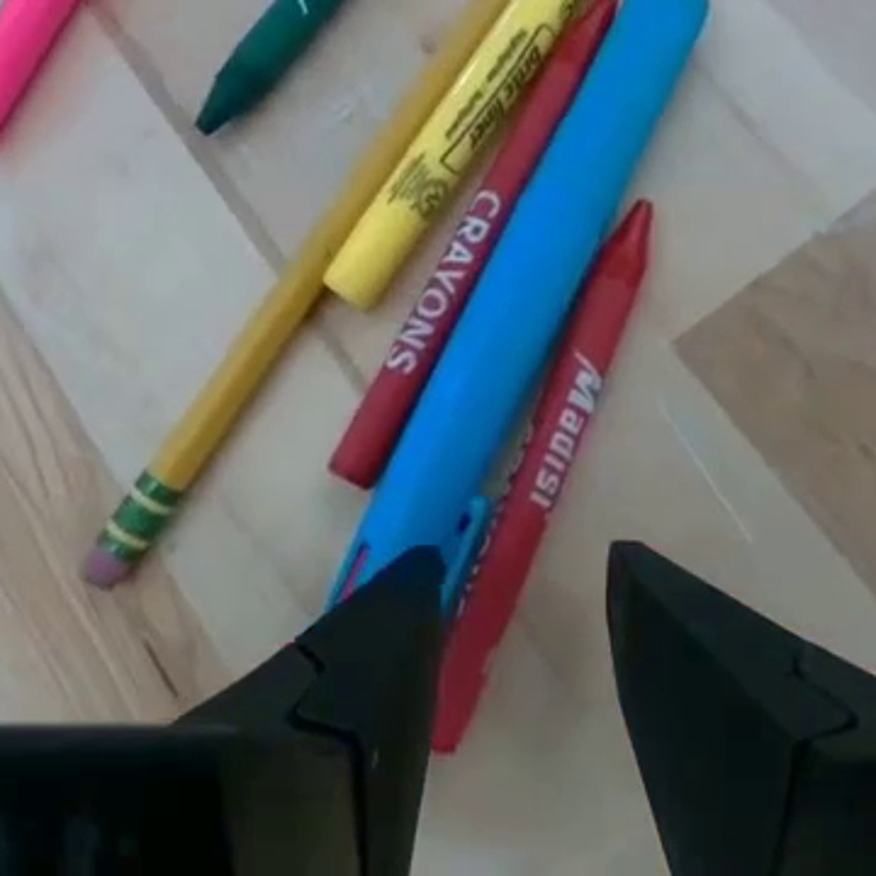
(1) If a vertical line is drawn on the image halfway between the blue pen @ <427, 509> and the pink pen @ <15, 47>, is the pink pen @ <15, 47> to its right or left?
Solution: Left
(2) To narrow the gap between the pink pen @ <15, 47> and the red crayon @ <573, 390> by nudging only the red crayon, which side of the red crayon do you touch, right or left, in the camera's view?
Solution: Right
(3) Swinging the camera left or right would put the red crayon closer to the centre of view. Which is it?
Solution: Right
